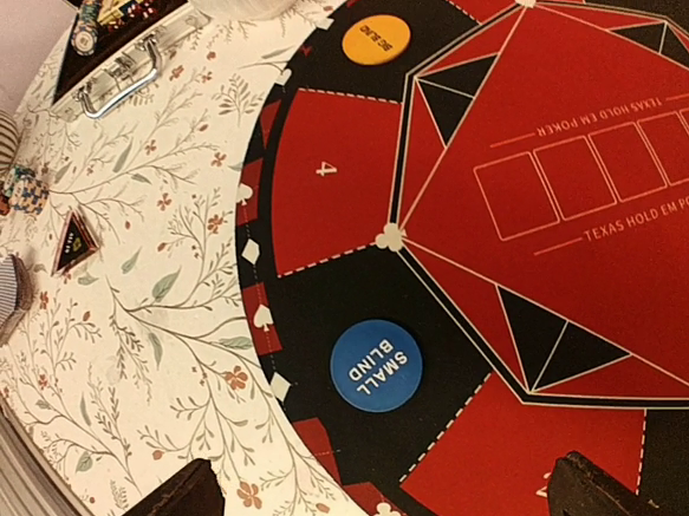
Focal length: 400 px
In camera coordinates, the blue disc at (x=376, y=359) has a depth of 8 inches.
